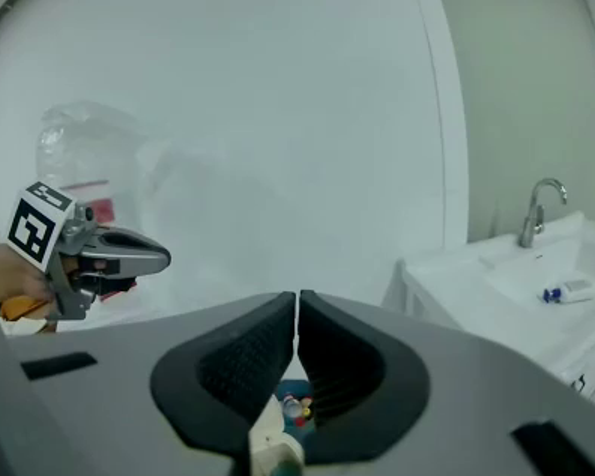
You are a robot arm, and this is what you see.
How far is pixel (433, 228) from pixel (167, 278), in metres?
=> ~0.95 metres
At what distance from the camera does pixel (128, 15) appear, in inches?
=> It's roughly 19 inches from the lens.
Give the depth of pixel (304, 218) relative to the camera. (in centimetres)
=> That's 70 centimetres.
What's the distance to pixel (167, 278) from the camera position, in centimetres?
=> 80 centimetres.
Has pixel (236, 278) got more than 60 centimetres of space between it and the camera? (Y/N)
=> Y
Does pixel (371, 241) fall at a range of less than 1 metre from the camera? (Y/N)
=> Y
